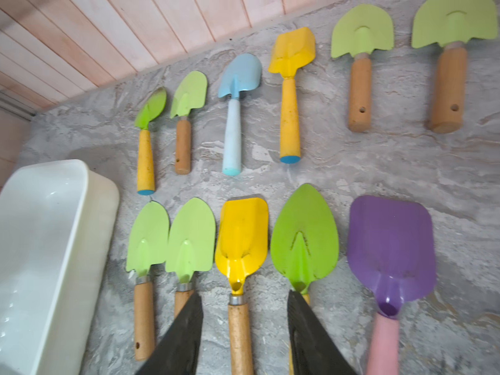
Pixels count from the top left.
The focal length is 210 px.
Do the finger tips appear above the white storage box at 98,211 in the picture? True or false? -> False
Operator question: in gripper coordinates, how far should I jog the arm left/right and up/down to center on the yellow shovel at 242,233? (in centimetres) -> left 0.8, down 7.2
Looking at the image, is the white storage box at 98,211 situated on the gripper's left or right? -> left
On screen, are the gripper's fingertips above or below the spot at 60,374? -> Above
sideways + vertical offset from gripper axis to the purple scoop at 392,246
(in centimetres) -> right 13.3, down 4.6
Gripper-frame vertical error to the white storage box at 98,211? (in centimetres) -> down 8.3
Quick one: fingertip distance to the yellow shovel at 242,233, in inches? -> 6.1
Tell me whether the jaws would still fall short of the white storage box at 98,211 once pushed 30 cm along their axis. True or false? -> False
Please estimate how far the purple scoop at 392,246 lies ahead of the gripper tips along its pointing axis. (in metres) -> 0.088
